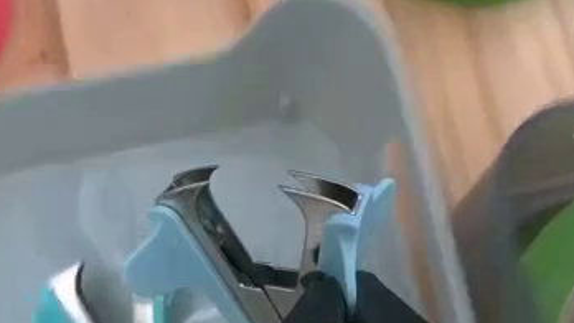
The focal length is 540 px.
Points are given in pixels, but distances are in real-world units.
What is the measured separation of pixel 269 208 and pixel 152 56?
0.267 feet

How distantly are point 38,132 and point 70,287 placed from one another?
2.14 inches

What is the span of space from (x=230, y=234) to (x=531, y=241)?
11.4 cm

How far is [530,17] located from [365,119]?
0.365 feet

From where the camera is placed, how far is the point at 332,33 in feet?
0.50

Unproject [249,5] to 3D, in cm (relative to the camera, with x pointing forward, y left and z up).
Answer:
(23.3, 1.6, 6.5)

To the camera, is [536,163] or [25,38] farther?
[25,38]

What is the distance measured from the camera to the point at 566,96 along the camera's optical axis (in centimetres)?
22.3

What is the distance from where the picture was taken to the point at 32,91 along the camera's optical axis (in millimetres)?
161

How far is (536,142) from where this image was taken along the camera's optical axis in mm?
151

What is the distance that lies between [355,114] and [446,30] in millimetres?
79

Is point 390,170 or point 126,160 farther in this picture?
point 126,160

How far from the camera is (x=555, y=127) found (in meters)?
0.15

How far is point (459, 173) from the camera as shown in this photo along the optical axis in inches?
8.36

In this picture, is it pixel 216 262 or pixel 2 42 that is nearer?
pixel 216 262

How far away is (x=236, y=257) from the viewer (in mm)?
119

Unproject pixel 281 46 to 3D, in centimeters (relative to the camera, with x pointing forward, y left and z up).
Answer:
(16.4, 0.2, 3.4)

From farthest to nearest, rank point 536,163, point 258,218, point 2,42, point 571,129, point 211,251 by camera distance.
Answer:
1. point 2,42
2. point 258,218
3. point 536,163
4. point 571,129
5. point 211,251

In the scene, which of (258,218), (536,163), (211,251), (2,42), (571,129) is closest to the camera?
(211,251)

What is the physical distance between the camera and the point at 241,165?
0.21 meters

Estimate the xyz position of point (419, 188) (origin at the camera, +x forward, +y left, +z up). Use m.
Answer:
(0.143, -0.036, -0.008)

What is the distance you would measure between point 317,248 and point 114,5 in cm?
17.0

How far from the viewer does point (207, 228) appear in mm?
117
